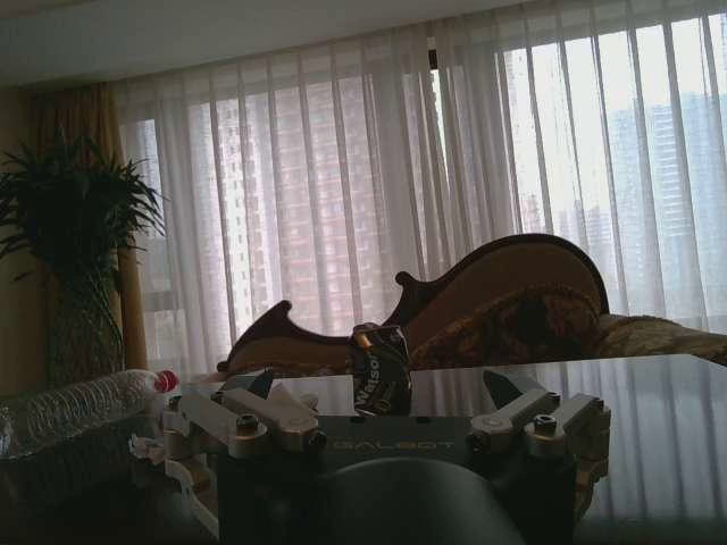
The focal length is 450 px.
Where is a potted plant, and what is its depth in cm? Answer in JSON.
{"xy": [74, 203], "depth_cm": 190.3}
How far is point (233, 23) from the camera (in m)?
2.128
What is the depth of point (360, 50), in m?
2.524
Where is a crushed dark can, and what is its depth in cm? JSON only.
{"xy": [379, 357], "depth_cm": 43.2}
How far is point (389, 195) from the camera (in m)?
2.498
